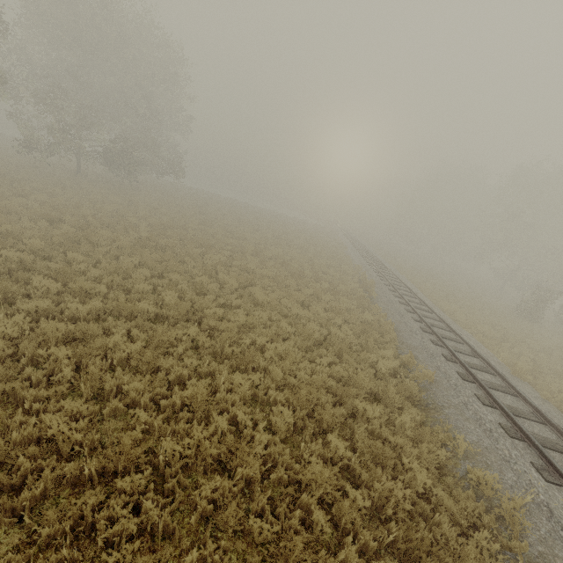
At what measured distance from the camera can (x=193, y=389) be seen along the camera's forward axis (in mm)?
6082

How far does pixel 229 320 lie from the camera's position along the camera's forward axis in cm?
992

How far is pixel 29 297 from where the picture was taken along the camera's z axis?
8133 mm

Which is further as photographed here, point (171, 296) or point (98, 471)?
point (171, 296)

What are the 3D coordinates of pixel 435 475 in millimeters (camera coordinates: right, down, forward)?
(3468, 4358, 6324)

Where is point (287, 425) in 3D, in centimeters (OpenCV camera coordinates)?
(13, 329, 643)

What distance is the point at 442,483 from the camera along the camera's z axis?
20.6 feet

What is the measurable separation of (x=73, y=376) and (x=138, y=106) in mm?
28694

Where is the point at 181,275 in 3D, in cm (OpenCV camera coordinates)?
(-426, -24, 1200)

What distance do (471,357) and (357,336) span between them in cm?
501

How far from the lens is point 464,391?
9.12m

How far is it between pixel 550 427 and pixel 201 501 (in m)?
10.1

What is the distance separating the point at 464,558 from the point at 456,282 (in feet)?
114

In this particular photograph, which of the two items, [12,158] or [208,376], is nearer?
[208,376]

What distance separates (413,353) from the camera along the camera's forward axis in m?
11.1

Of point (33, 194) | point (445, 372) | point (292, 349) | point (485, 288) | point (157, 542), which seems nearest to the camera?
point (157, 542)

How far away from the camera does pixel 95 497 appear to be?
12.7ft

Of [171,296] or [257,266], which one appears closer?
[171,296]

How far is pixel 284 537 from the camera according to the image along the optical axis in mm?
4234

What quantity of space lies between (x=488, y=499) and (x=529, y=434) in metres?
2.89

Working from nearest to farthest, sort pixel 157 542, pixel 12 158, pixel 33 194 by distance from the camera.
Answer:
pixel 157 542 < pixel 33 194 < pixel 12 158

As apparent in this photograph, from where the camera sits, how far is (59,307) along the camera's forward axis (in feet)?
24.5

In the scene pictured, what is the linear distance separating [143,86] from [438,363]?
32.5 m
